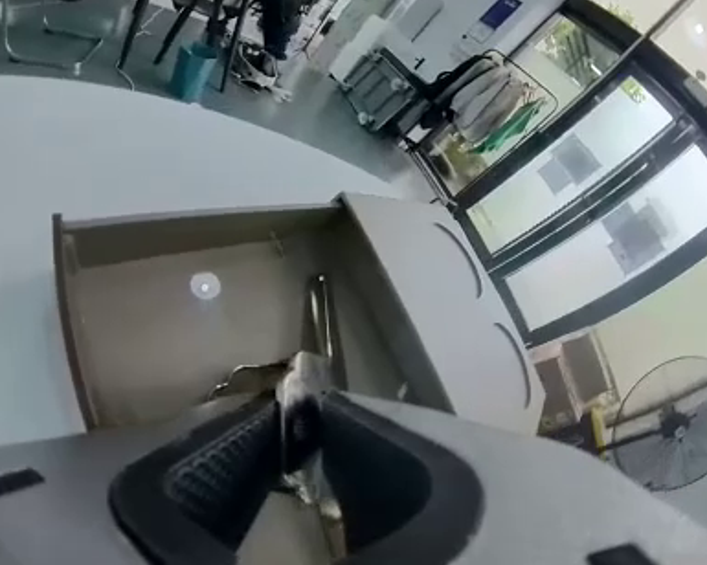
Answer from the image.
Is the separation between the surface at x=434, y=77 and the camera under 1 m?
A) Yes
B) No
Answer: B
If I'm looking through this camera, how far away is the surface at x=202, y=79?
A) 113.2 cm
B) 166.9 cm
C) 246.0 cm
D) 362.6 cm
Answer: A
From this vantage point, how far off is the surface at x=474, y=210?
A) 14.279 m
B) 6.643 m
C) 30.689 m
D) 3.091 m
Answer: D
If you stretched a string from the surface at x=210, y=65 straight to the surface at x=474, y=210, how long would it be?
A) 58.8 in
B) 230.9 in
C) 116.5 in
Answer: C
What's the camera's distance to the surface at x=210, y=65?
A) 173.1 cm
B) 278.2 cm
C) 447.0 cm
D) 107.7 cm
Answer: D
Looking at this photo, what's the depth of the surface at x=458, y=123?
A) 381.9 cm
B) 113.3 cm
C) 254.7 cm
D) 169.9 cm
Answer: C
